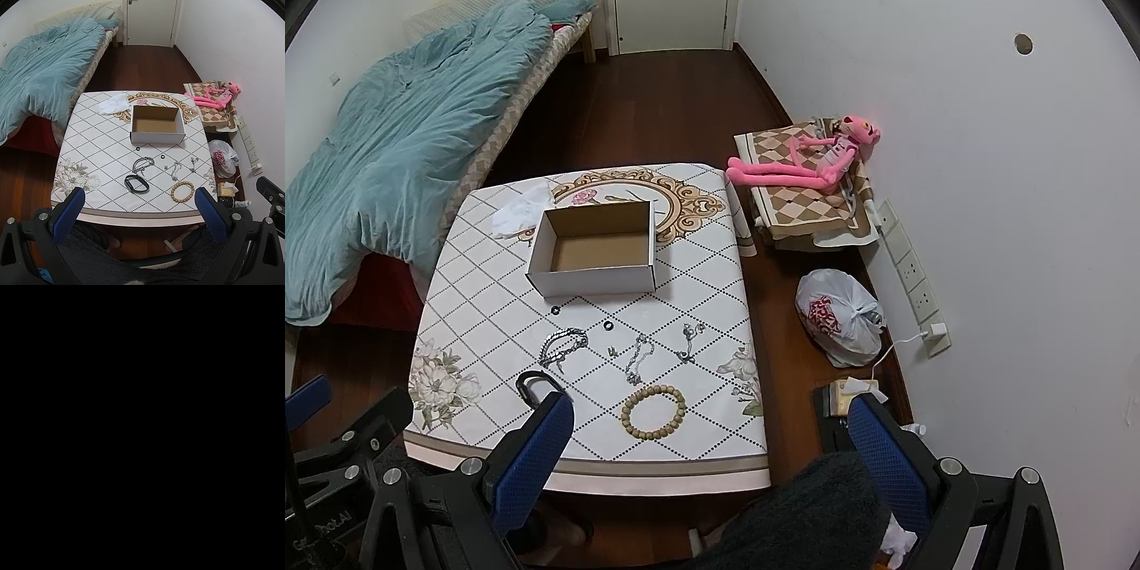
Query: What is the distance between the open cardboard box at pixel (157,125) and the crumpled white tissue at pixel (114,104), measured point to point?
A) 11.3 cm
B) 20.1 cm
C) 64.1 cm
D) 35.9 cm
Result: B) 20.1 cm
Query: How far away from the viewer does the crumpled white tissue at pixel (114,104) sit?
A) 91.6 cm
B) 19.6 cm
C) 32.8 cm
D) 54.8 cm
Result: D) 54.8 cm
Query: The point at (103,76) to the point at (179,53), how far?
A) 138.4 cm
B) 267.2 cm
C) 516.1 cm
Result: A) 138.4 cm
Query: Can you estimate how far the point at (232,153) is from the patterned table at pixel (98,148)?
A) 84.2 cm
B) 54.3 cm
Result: A) 84.2 cm
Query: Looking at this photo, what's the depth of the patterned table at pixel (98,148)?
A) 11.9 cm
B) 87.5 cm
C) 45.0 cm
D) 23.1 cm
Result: C) 45.0 cm
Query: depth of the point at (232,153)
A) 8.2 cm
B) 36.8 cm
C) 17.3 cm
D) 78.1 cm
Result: D) 78.1 cm
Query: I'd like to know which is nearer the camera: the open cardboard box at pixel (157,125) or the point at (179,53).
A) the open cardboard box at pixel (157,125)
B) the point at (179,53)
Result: A) the open cardboard box at pixel (157,125)
